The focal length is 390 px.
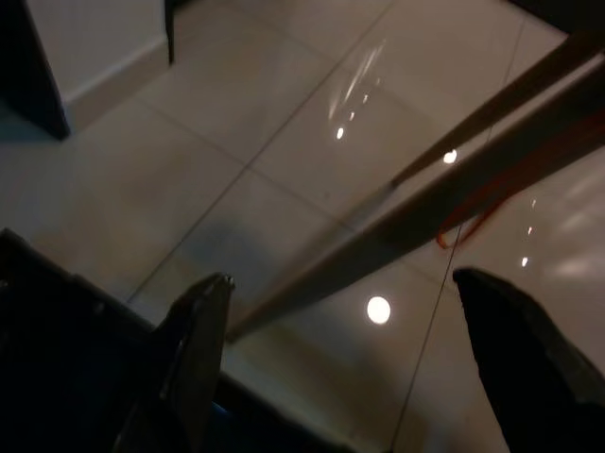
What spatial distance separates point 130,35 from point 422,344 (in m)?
1.02

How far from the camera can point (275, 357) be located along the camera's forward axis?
0.82 metres

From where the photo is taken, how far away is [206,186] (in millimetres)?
988

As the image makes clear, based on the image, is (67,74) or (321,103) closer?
(67,74)

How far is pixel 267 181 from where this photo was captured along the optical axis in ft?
3.35

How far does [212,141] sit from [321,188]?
1.061 ft

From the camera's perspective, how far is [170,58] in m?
1.11

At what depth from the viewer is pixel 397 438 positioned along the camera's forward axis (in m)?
0.82

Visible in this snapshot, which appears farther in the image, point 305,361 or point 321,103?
point 321,103

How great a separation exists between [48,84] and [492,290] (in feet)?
3.23

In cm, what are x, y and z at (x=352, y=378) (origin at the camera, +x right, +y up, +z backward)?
(10.0, -33.8, -84.7)

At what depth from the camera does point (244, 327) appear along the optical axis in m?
0.70

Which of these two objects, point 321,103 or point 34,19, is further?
point 321,103

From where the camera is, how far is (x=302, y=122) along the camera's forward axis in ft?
3.69

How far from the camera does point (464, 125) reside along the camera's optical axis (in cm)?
80.7

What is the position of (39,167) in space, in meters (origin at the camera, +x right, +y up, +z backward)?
(-0.615, 0.135, -0.876)

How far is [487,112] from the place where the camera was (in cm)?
74.9

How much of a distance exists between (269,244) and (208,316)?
2.826 feet

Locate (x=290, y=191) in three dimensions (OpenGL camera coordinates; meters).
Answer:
(-0.042, 0.092, -1.019)

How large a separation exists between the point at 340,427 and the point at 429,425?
199mm

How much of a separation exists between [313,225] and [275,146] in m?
0.25
